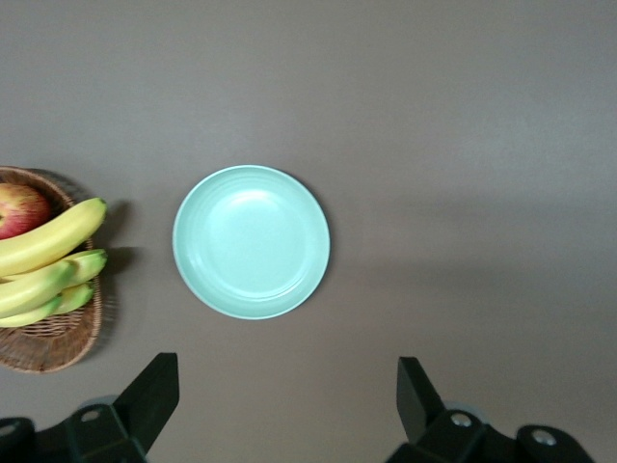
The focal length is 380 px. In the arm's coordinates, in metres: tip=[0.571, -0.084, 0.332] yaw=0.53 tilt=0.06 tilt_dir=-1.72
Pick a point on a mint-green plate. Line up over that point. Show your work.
Mint-green plate: at (252, 236)
Spot straight below the gripper: (313, 249)
Offset right in the picture ≈ -0.080 m
Offset up in the picture ≈ 0.017 m
Picture right, in the arm's axes = (cos(yaw), sin(yaw)) = (cos(0.53), sin(0.53)) = (0.863, 0.506)
Picture up, in the arm's axes = (-sin(yaw), cos(yaw)) = (-0.506, 0.863)
Move = offset right * picture right + offset up * picture up = -0.080 * (0.863, 0.506) + 0.017 * (-0.506, 0.863) = (-0.078, -0.026) m
New position = tip + move = (0.571, -0.084) + (-0.078, -0.026) = (0.493, -0.110) m
Length of the move = sqrt((-0.078)^2 + (-0.026)^2) = 0.082 m
Lined up already (within 0.02 m)? 0.082 >= 0.02, so no
